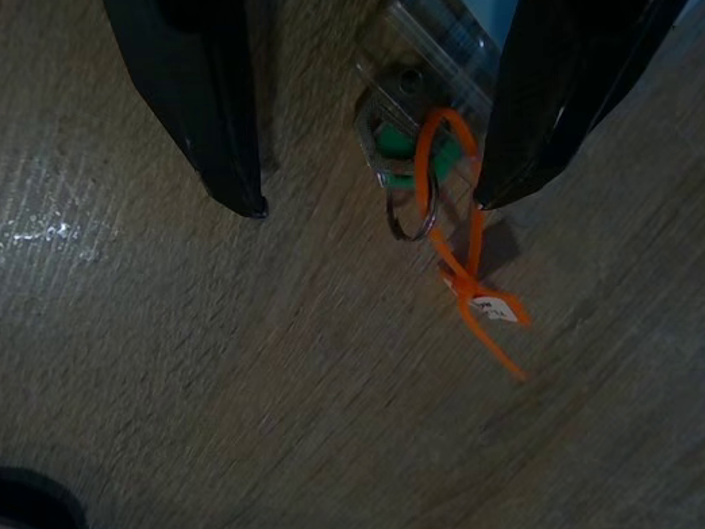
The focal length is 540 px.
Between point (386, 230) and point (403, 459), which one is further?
point (403, 459)

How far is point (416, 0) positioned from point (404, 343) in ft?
0.30

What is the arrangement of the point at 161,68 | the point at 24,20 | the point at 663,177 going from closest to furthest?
the point at 161,68, the point at 24,20, the point at 663,177

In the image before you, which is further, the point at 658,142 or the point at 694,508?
the point at 694,508

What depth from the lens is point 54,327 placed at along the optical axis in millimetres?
130

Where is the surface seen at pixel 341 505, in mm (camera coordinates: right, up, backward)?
(-4, -85, -187)

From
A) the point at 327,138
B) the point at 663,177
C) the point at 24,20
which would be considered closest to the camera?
the point at 24,20

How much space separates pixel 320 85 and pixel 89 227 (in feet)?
0.20

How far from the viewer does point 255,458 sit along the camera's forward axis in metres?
0.17

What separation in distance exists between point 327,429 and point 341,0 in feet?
0.40

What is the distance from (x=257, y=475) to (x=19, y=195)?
0.360 ft

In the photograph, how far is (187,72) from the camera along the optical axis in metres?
0.07

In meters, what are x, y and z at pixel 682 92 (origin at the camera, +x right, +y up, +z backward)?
(0.090, 0.047, -0.149)

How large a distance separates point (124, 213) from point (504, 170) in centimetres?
8.4

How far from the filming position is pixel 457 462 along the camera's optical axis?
0.19m

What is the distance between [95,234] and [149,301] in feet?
0.07

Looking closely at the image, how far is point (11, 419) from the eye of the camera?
0.14 m

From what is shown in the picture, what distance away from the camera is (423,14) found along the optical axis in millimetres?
115

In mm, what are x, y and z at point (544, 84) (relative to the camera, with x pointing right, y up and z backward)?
(28, 27, -80)

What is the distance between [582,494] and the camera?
22.3cm

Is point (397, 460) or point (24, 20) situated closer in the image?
point (24, 20)

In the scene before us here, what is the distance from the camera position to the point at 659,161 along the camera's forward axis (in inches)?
6.15

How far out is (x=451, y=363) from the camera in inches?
6.72
